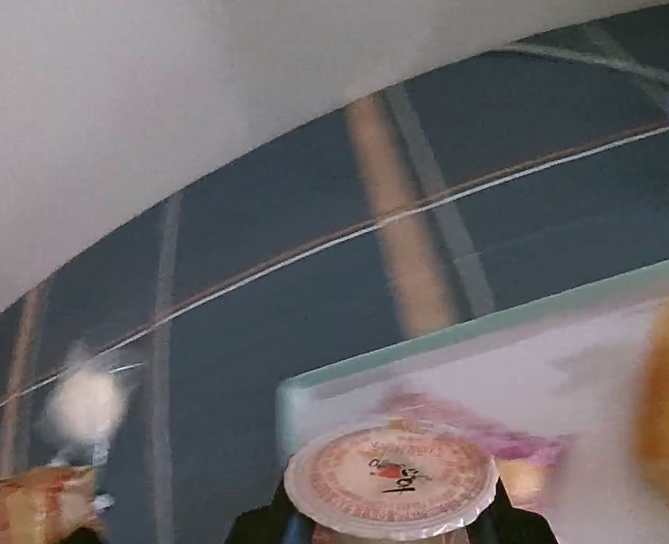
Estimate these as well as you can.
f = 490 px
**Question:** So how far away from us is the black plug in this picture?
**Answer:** Not found.

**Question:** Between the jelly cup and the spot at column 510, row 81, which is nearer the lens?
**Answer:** The jelly cup.

